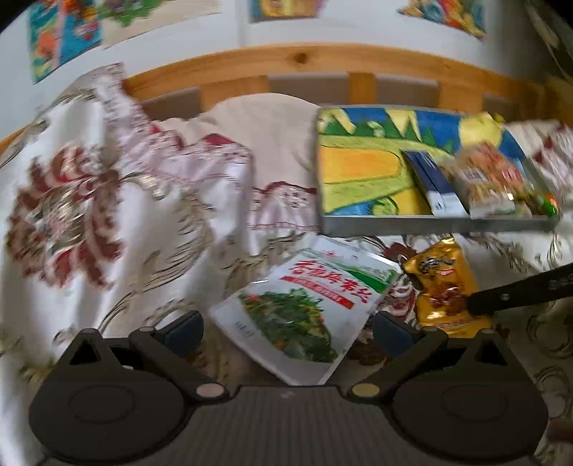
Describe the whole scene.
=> A black gripper reaches in from the bottom over a pale fabric with a dark red and grey pattern, where a white and green packet and a small golden-yellow packet are lying. Behind them is a tray with a yellow, green and blue inside that holds a few packaged items. A wooden frame runs across the back, with more patterned fabric around it.
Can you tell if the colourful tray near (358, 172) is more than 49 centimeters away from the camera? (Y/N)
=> N
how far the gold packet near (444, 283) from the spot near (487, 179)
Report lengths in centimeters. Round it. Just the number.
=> 14
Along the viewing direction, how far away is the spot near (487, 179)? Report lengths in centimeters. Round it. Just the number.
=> 23
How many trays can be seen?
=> One tray
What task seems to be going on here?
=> The gripper seems to be picking up packets from the patterned fabric, perhaps to put them in the tray.
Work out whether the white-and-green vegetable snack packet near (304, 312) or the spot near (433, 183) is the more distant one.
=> spot near (433, 183)
